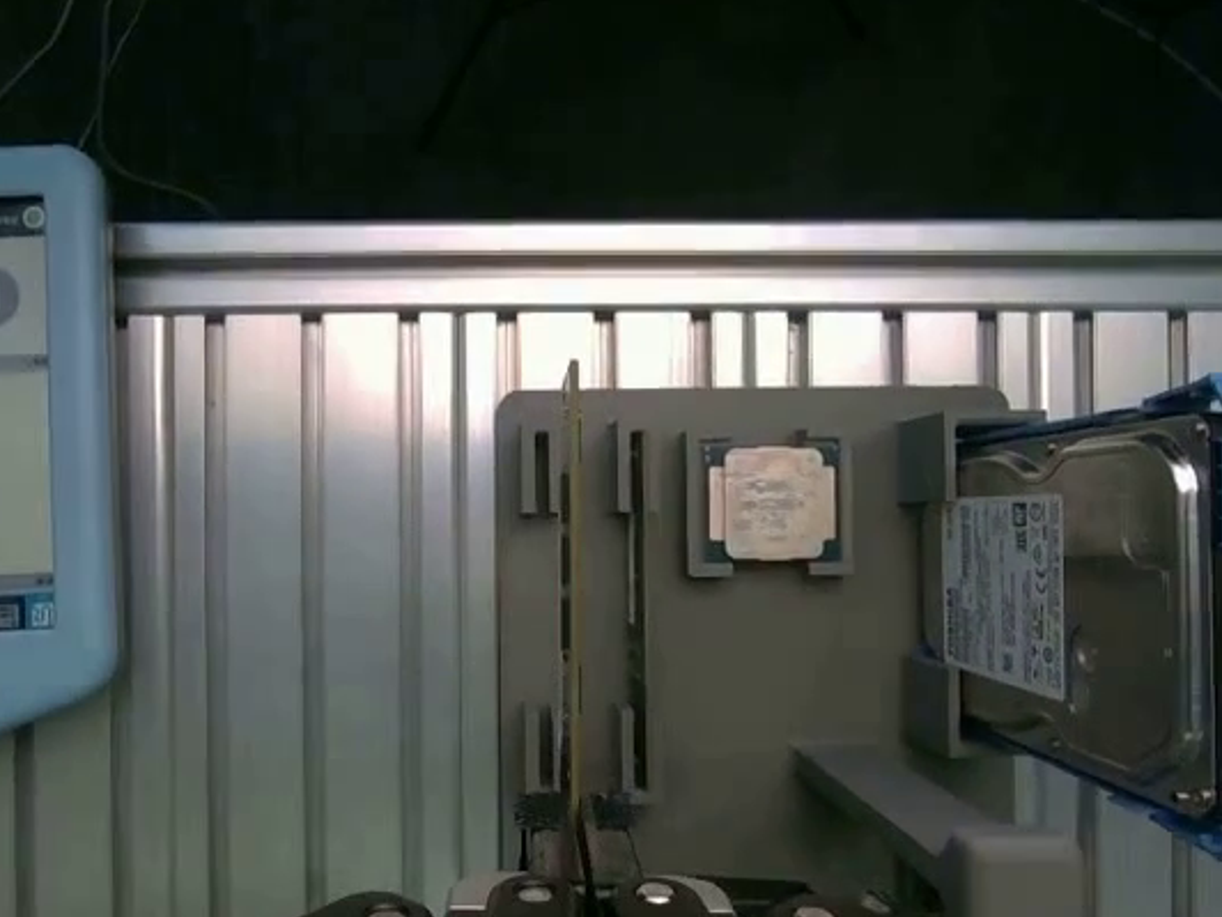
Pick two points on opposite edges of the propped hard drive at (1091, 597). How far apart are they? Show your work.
Physical size ≈ 10.3 cm
Edge pixels: (1091, 419), (1091, 777)
Size in pixels = 777 − 419 = 358 px
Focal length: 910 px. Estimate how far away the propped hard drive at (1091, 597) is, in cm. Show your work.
Distance from the camera = focal length × physical size ÷ size in pixels = 910 × 10.3 ÷ 358 = 26.2 cm
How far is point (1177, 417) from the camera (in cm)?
22.7
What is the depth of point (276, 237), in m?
0.37
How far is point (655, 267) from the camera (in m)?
0.37
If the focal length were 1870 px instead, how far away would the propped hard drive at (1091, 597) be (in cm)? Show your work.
Distance from the camera = focal length × physical size ÷ size in pixels = 1870 × 10.3 ÷ 358 = 53.8 cm
